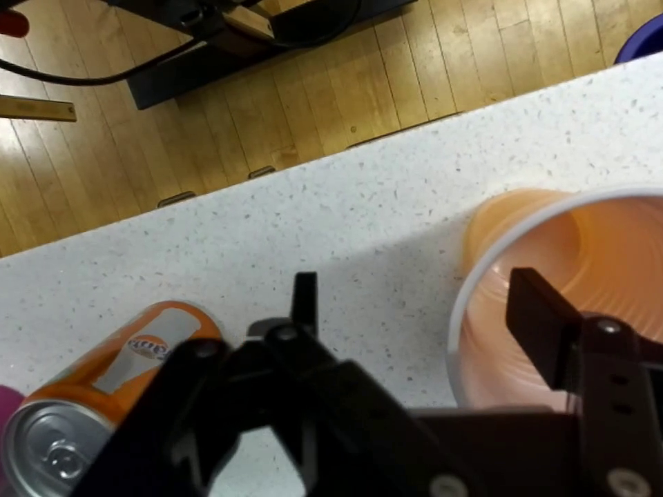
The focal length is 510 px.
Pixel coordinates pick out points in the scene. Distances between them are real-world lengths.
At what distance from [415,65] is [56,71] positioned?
912 mm

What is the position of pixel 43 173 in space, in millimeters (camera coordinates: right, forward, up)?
(-789, 1371, 205)

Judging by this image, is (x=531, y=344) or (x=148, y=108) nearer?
(x=531, y=344)

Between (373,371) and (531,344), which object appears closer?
(531,344)

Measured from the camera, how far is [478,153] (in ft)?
0.835

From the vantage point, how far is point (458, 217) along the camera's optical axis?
10.36 inches

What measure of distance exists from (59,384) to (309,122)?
1106mm

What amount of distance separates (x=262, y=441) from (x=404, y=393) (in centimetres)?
9.2

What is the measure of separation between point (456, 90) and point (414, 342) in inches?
42.34

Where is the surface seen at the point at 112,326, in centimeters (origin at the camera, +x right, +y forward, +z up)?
(-13.2, 30.4, -4.7)

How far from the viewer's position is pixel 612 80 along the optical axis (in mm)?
240

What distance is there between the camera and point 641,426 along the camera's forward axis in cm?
8.2

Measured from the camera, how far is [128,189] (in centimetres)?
133.7

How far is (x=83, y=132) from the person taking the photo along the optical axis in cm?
132.1

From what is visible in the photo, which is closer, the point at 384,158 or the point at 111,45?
the point at 384,158

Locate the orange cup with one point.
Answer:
[636, 241]

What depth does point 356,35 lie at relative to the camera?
3.911 ft

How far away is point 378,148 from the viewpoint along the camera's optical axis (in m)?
0.260
